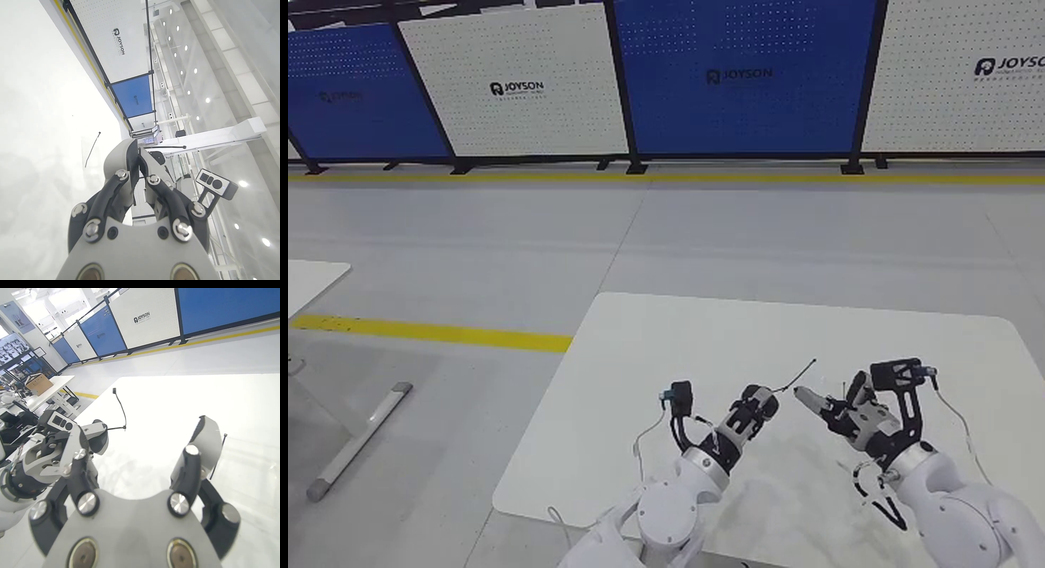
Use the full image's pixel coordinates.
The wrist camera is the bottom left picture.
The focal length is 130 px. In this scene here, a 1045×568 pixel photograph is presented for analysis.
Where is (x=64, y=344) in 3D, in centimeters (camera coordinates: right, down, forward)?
(-263.1, -295.0, 391.2)

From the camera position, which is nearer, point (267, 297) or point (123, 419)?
point (123, 419)

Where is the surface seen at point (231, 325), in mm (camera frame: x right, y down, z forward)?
(1330, -1481, 1672)

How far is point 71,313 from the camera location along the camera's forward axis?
3.456 meters

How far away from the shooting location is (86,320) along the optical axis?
9.052ft

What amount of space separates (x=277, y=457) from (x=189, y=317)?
2.470m

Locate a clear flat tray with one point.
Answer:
(257, 460)

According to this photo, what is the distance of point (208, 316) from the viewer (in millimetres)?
1695

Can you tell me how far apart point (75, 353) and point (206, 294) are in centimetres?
413.1

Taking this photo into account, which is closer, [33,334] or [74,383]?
[74,383]

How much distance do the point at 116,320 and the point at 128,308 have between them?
0.396 metres

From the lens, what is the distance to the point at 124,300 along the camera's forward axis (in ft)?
6.651

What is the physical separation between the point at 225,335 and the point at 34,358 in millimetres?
5464

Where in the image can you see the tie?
(124, 427)

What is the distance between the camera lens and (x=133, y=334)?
8.054 ft

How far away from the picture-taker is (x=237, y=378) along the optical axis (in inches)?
13.81

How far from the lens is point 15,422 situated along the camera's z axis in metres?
2.139

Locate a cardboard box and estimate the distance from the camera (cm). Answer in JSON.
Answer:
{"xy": [39, 384], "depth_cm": 137.5}

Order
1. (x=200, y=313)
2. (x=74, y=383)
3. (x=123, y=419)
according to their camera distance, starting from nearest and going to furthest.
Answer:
(x=123, y=419) < (x=200, y=313) < (x=74, y=383)

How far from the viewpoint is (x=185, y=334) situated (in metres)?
2.021
